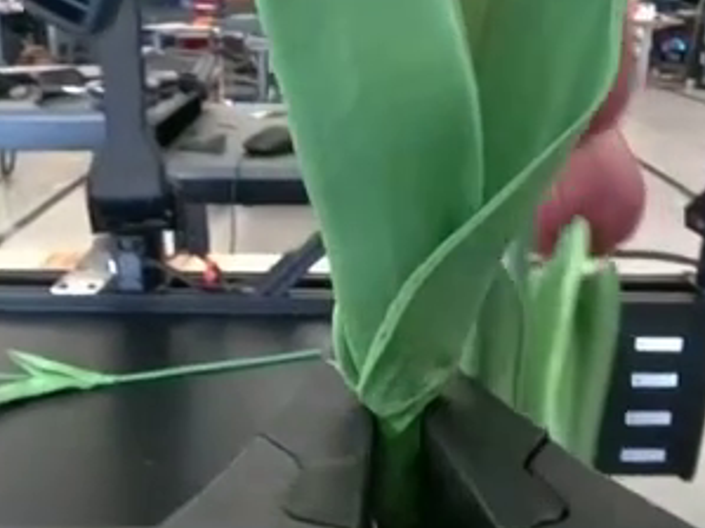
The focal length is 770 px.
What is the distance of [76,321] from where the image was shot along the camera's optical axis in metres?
0.739

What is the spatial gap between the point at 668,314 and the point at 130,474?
0.538 m

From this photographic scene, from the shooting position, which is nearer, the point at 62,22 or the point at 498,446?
the point at 498,446

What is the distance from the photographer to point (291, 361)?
675 millimetres

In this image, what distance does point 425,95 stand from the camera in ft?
0.254

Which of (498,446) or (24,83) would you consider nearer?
(498,446)

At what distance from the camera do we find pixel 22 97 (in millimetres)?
1128

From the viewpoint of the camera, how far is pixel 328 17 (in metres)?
0.074

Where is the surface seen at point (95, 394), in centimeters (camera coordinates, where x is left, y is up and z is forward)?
(20.9, -10.6, 61.3)

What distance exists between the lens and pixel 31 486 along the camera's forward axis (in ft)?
1.640

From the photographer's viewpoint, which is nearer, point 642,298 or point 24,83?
point 642,298

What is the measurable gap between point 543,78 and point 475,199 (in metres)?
0.016

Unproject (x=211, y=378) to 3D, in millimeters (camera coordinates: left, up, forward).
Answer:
(120, -96, 643)

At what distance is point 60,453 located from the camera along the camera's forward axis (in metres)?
0.535

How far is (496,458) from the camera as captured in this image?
71mm

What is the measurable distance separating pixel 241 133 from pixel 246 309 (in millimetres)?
617

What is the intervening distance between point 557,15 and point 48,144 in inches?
43.54

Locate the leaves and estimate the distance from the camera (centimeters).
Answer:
(425, 90), 7.7 centimeters
